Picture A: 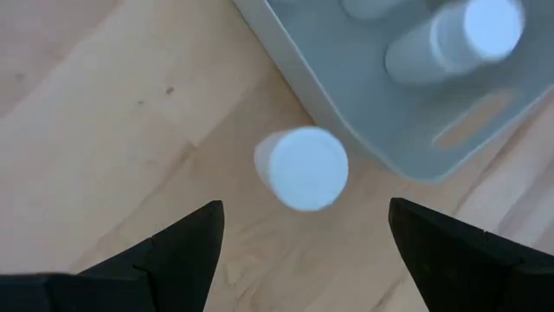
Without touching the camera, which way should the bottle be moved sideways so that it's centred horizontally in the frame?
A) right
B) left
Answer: B
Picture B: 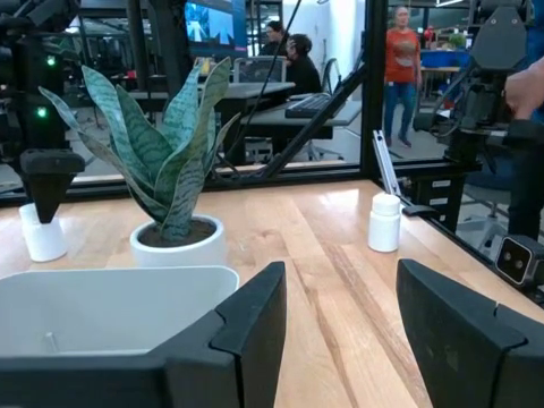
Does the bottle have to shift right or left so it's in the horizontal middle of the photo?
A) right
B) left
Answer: B
